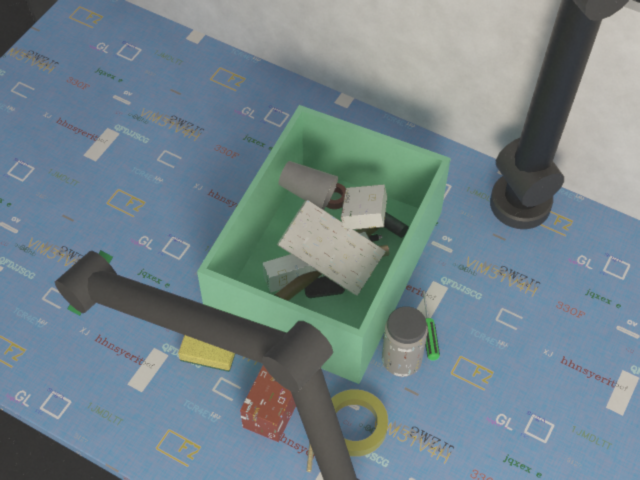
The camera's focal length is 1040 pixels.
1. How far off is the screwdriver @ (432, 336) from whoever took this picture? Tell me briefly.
Somewhere near 1.84 metres.
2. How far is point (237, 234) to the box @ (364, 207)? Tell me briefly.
About 0.23 metres apart.
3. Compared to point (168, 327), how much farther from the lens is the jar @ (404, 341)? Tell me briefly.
About 0.39 metres.
